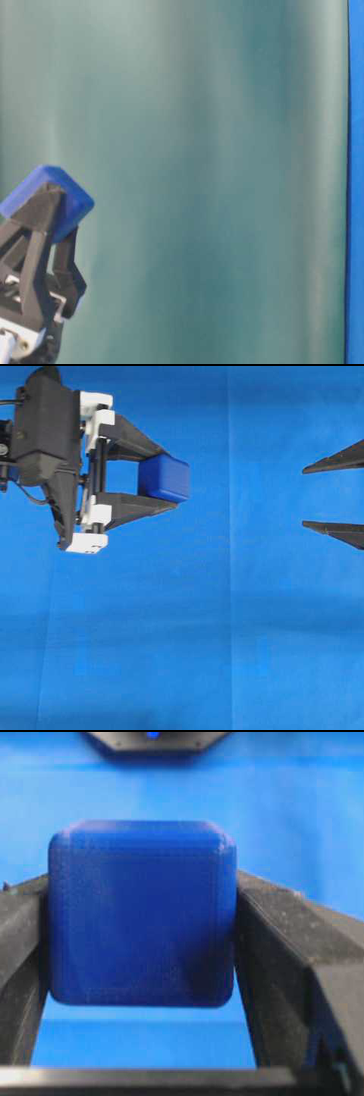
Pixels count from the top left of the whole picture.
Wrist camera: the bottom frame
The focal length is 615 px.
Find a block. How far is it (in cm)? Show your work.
Position in the image: (142, 912)
Endpoints: (46, 911), (235, 915)
Apparent span = √((235 - 46)² + (915 - 911)²) = 189 px
Actual span ≈ 4.2 cm
Depth = focal length · actual span / apparent span = 615 · 4.2 / 189 = 13.7 cm
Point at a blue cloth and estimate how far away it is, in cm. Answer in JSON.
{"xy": [340, 817], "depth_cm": 57.3}
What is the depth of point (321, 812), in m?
0.578
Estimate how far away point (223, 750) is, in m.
0.620
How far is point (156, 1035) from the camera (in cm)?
44.6
